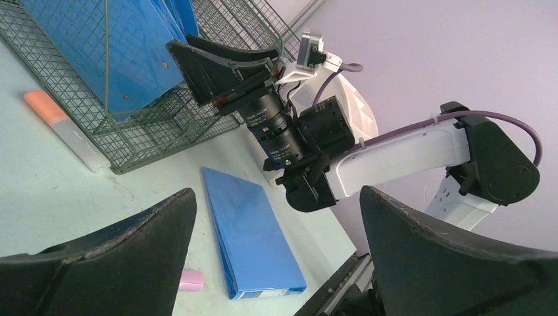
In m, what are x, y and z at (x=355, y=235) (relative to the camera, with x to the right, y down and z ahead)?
(0.227, 0.231, 0.857)

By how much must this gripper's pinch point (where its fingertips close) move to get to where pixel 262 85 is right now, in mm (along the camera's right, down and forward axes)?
(-19, -101, 168)

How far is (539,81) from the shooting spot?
0.67m

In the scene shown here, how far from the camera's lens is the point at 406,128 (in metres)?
0.38

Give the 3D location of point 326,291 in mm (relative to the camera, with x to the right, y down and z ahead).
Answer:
(92, 262, 559)

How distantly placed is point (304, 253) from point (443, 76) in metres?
0.60

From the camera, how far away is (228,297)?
0.37 m

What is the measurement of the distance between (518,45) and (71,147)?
3.091ft

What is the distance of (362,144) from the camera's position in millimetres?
380

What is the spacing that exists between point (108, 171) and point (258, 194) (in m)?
0.29

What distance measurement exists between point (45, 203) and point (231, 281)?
0.757 ft

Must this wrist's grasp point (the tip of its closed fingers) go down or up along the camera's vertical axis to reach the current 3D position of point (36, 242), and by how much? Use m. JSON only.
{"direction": "down", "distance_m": 0.057}

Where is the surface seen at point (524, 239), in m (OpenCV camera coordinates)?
(0.604, 0.200, 0.694)

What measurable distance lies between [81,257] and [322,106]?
0.32m

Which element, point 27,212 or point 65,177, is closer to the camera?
point 27,212

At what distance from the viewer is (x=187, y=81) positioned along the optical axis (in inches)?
12.99

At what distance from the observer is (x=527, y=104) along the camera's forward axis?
677 millimetres

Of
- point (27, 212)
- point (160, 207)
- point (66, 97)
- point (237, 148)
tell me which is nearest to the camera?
point (160, 207)

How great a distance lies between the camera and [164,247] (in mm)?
107

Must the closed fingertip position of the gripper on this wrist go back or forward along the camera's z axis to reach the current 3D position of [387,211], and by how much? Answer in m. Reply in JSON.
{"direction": "back", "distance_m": 0.038}

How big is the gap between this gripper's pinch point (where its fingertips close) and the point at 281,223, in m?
0.45

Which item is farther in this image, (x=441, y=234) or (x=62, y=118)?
(x=62, y=118)

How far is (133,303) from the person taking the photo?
0.09m

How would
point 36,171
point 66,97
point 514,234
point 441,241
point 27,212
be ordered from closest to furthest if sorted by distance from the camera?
1. point 441,241
2. point 27,212
3. point 36,171
4. point 66,97
5. point 514,234

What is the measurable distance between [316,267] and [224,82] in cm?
42.9

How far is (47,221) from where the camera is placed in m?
0.27

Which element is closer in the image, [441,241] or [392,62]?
[441,241]
